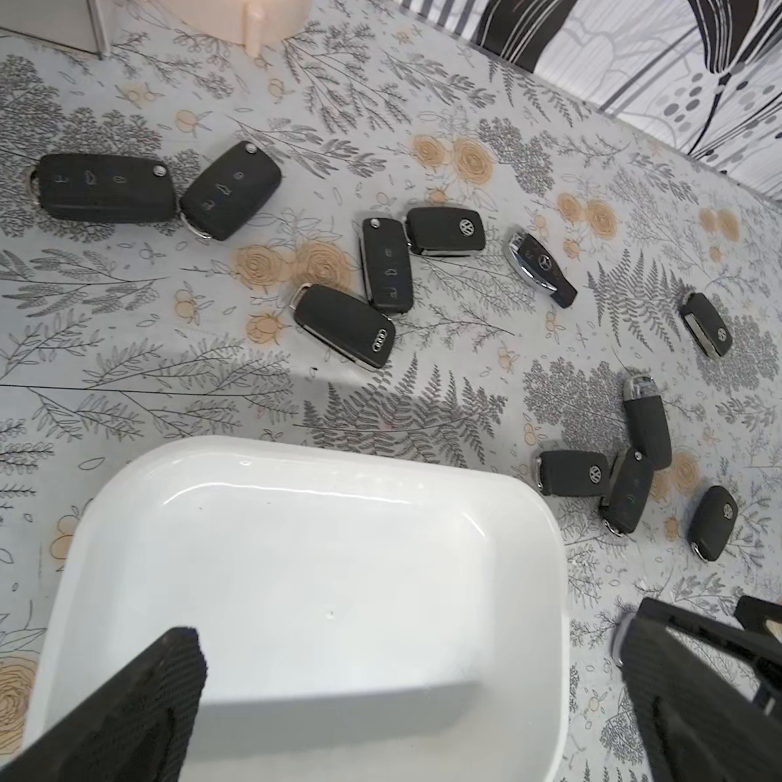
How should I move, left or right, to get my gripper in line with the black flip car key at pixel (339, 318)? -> Left
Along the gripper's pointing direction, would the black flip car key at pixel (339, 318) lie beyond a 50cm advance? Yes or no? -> No
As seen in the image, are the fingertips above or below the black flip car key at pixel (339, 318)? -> Below
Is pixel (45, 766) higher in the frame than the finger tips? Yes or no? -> No
